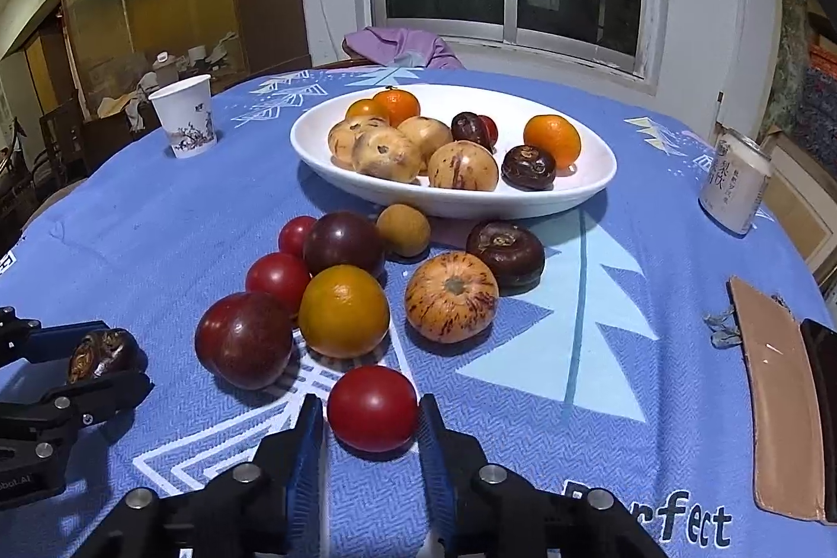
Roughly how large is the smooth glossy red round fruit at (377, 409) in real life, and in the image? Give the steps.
Physical size ≈ 3.1 cm
Endpoints: (327, 409), (417, 409)
Size in pixels = 417 - 327 = 90 px
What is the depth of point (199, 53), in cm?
115.8
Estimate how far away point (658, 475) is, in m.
0.101
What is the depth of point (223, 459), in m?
0.127
